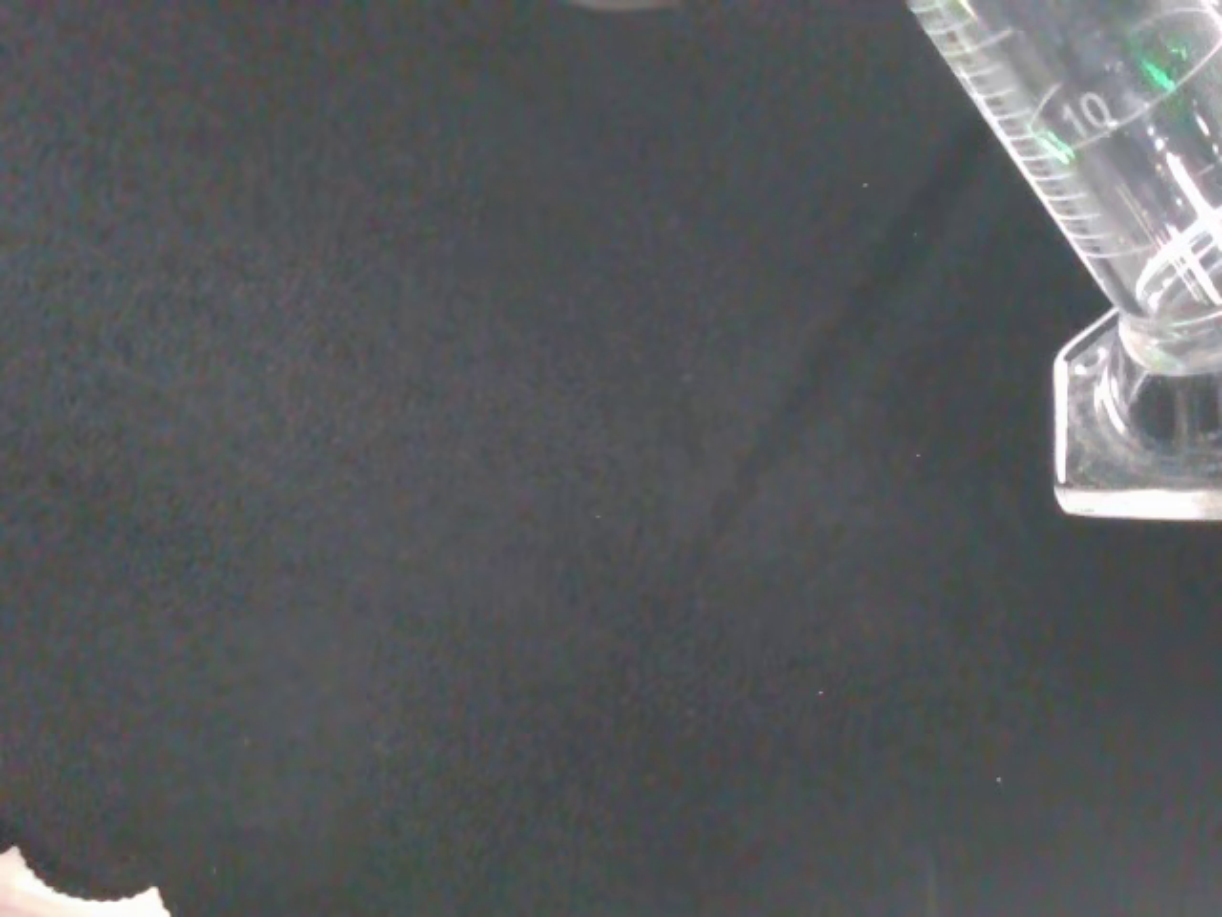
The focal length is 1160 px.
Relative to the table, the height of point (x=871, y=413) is 0.000 metres.
